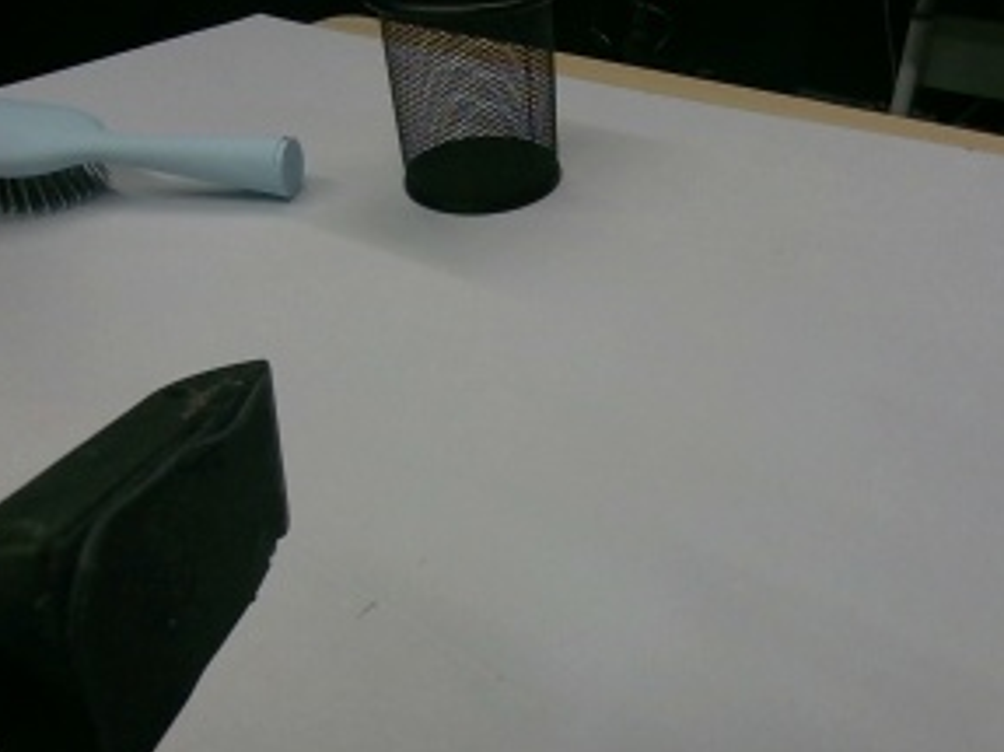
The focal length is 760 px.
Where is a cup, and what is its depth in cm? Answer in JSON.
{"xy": [470, 85], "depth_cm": 33.9}
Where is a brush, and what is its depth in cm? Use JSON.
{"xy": [15, 145], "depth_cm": 36.3}
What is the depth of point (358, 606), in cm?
20.5
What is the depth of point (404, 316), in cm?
31.1
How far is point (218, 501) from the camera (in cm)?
6.8
